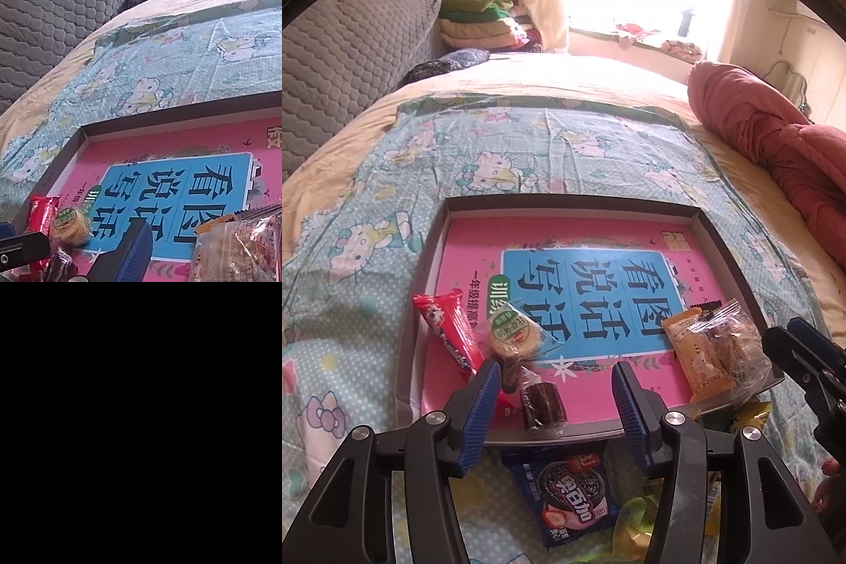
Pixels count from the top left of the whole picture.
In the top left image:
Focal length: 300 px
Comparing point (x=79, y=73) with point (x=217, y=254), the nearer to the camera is point (x=217, y=254).
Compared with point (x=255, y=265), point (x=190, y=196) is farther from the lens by 12.8 centimeters.
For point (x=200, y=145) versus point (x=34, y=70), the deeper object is point (x=34, y=70).
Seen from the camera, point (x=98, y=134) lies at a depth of 39.8 centimeters.
